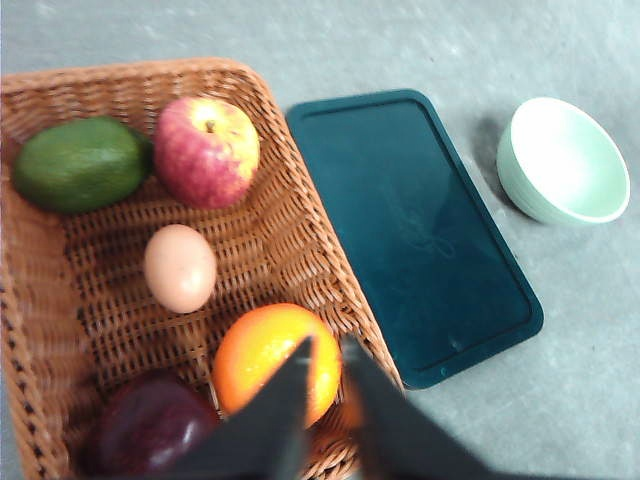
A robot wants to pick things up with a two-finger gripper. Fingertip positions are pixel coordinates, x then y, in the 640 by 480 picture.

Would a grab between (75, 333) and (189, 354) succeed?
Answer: No

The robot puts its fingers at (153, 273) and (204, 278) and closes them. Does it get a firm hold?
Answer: No

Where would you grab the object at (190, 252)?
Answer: [[127, 272], [228, 278]]

